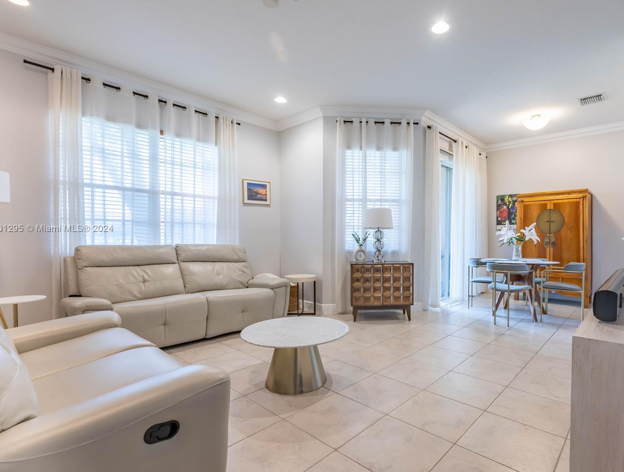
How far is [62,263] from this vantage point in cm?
321

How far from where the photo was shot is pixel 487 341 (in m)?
3.42

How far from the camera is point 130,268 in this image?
11.3 ft

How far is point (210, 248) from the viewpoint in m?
4.09

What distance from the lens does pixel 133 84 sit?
3.66m

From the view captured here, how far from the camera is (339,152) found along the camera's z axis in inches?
178

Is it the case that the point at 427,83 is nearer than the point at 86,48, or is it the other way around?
the point at 86,48

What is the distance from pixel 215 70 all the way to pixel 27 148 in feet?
6.20

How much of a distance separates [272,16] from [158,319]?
2770mm

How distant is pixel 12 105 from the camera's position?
9.79 feet

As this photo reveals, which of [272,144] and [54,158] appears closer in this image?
[54,158]

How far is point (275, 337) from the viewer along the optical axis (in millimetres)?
2308

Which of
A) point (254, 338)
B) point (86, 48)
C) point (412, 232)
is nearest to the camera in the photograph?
point (254, 338)

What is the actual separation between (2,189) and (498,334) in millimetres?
4710

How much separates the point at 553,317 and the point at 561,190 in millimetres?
2082

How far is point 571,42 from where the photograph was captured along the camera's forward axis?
2.80m

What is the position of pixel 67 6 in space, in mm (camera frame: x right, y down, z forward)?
(-1833, -1721, 2476)

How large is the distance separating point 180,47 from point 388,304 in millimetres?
3654

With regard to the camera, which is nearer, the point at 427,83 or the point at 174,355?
the point at 174,355

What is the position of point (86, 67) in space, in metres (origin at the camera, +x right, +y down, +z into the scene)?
(-2.27, -1.70, 3.33)

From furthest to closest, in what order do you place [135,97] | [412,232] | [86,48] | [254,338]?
[412,232] > [135,97] > [86,48] > [254,338]

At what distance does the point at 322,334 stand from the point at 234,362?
102 centimetres

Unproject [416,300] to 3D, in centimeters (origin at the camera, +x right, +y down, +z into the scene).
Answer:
(153, 93, 477)
